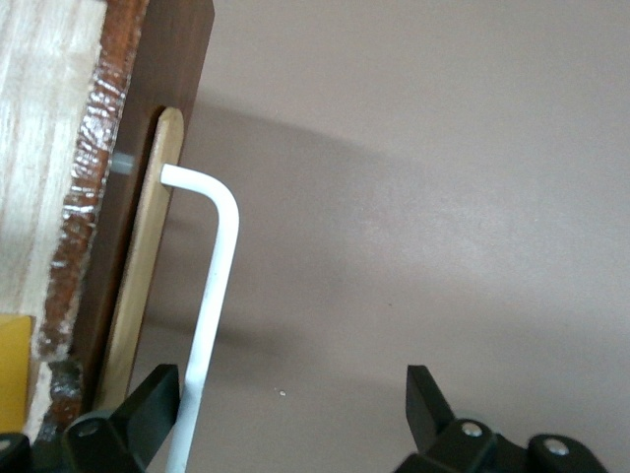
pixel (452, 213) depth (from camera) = 297 mm
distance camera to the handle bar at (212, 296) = 136 mm
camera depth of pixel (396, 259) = 293 mm
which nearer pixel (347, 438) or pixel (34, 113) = pixel (34, 113)
